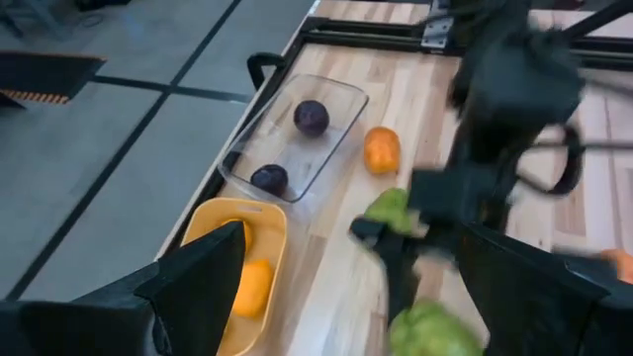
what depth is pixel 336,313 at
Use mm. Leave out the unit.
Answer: 443
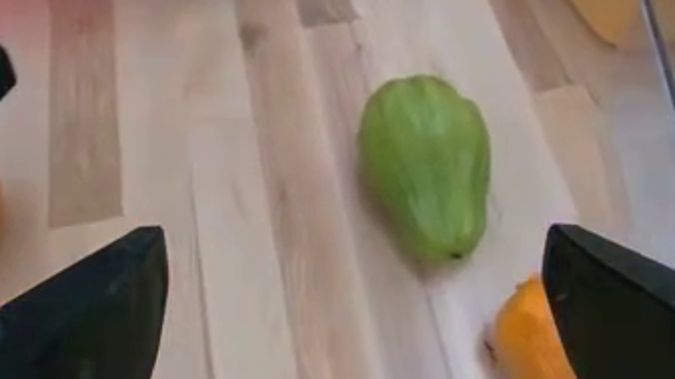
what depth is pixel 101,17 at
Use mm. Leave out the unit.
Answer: 455
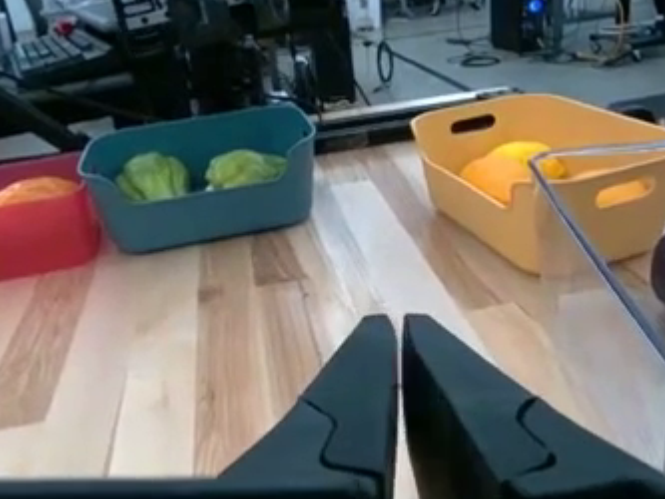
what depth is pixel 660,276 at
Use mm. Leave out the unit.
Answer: 377
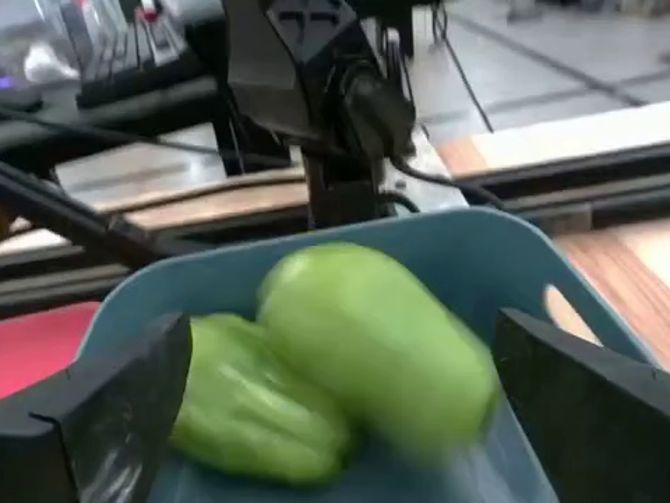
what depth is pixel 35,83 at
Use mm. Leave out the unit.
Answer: 623
